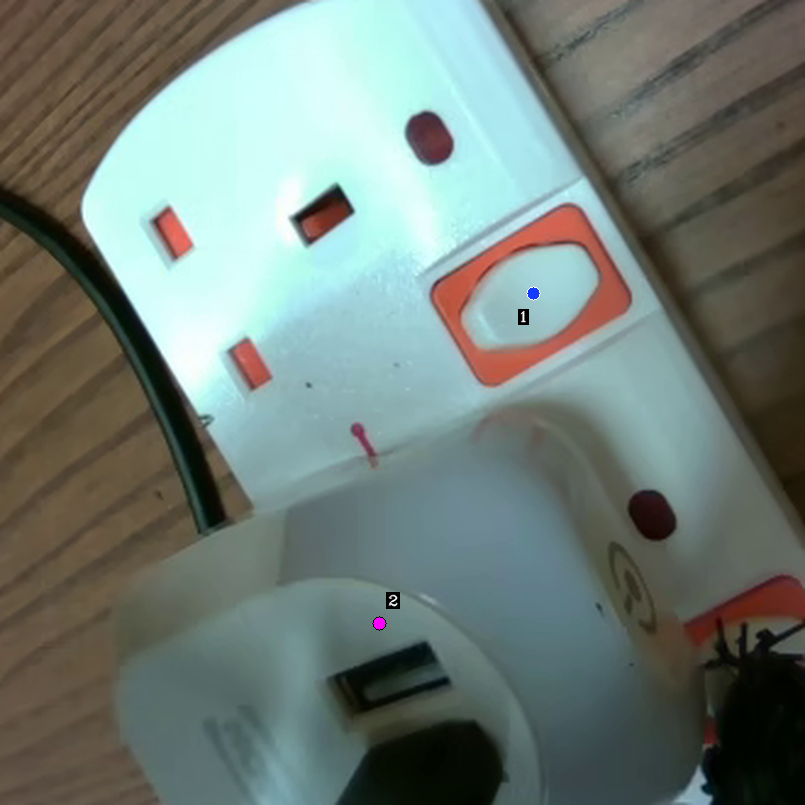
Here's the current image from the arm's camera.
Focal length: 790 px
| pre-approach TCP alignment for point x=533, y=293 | 2.3 cm right, 4.2 cm up |
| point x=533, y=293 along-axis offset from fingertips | 2.4 cm |
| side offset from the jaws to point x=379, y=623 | 0.3 cm right |
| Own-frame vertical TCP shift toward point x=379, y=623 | up |
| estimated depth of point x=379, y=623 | 7.7 cm |
